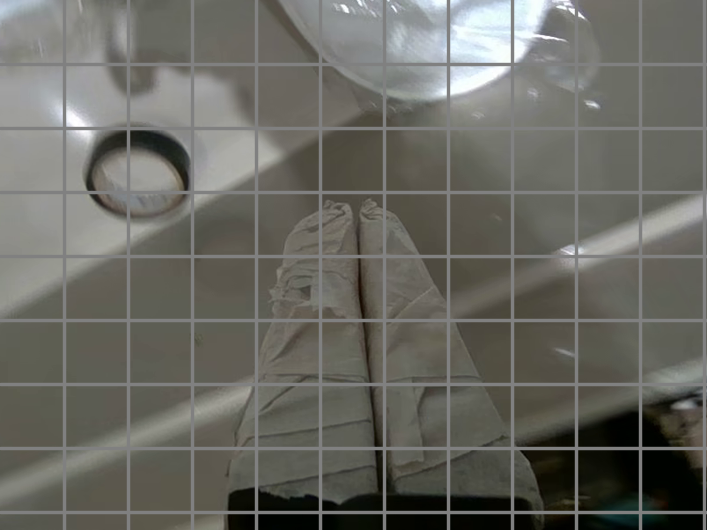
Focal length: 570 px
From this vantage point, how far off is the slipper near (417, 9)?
Approximately 0.240 m
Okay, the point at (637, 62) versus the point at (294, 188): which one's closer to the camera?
The point at (637, 62)
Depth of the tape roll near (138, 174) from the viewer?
Approximately 0.325 m
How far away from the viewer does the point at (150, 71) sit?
Approximately 0.276 m
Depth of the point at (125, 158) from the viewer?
Approximately 0.313 m
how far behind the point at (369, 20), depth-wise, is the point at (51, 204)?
Approximately 0.084 m
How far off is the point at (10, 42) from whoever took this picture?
Approximately 0.248 m
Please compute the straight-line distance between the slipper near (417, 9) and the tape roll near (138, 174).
Approximately 0.185 m
